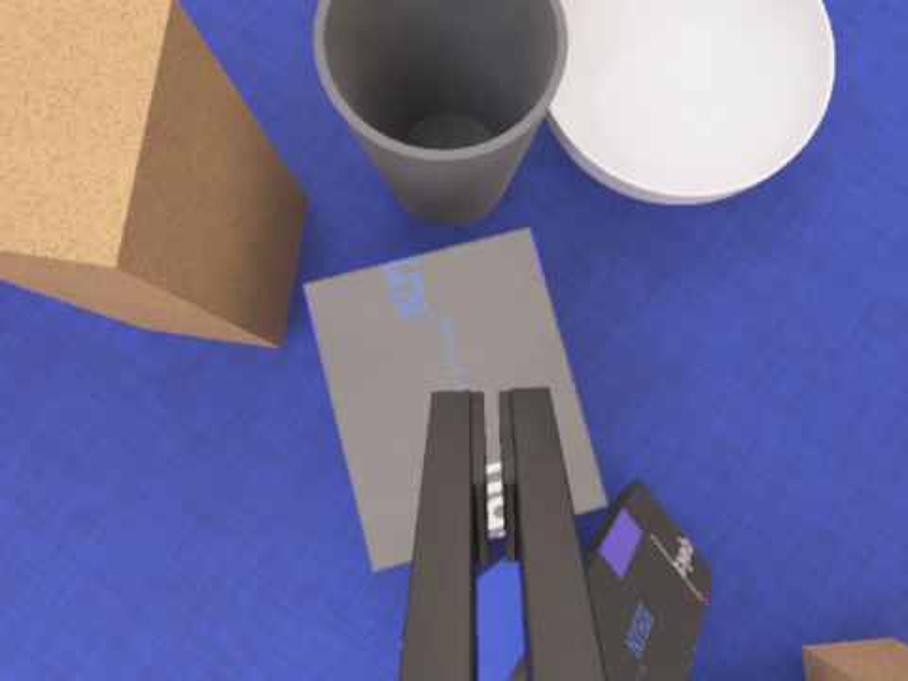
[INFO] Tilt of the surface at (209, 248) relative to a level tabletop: 90°
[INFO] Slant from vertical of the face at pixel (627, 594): 31°
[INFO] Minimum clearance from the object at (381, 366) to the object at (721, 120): 4.5 centimetres
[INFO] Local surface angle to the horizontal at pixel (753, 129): 46°
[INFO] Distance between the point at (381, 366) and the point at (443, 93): 14.1 centimetres
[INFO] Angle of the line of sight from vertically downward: 7°
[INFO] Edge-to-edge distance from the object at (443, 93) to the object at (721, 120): 0.6 centimetres
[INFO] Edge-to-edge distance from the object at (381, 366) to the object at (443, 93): 2.1 centimetres
